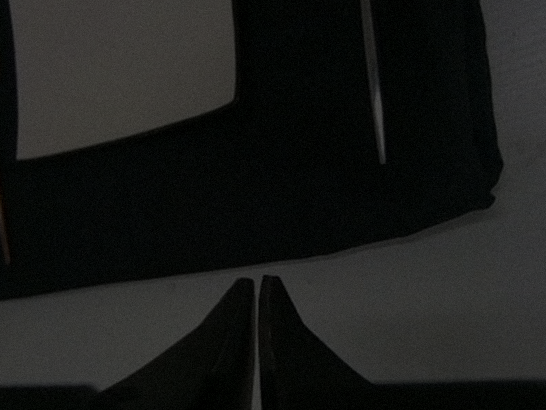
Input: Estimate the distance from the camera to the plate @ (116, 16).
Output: 14.9 inches.
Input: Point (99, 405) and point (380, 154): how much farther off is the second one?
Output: 10.0 inches.
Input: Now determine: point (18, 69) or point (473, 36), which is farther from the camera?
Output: Point (18, 69).
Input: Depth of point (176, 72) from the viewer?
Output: 13.9 inches.
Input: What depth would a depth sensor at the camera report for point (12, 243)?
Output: 17.7 inches.
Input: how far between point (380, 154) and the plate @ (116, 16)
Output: 8.5 inches.
